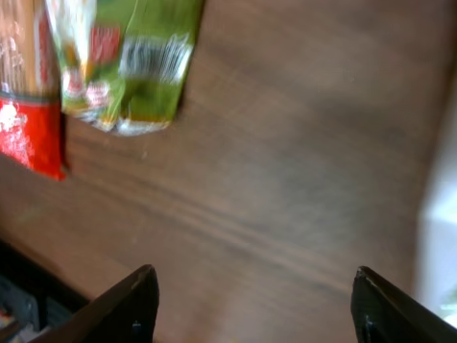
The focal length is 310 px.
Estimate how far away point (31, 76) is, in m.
0.185
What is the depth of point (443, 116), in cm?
13.2
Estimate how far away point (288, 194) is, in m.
0.177
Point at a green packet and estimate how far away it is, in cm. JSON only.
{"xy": [125, 36], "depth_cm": 13.3}
